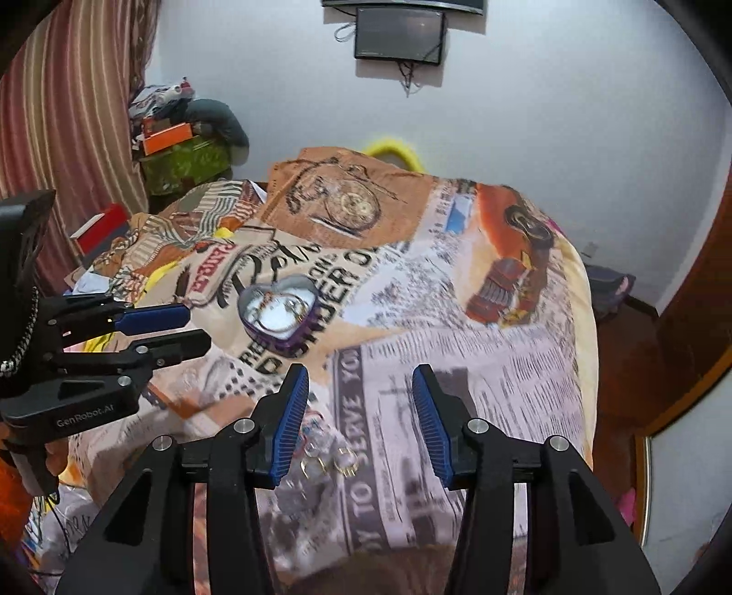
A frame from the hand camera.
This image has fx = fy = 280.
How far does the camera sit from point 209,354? About 30.3 cm
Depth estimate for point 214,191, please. About 99.6 cm
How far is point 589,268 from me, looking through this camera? About 111.6 cm
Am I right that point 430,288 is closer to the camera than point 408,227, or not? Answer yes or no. Yes
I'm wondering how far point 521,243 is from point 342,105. About 116.5 cm
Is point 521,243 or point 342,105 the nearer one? Point 521,243
